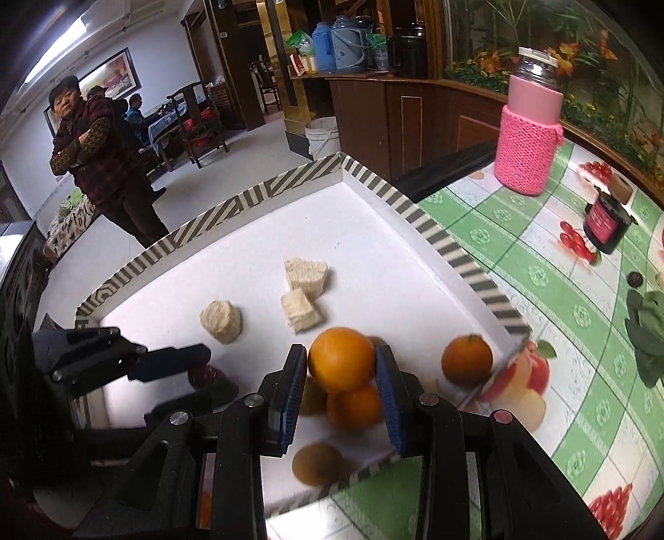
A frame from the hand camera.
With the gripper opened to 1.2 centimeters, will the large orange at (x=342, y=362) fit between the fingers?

No

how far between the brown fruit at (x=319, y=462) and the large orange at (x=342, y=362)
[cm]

5.8 centimeters

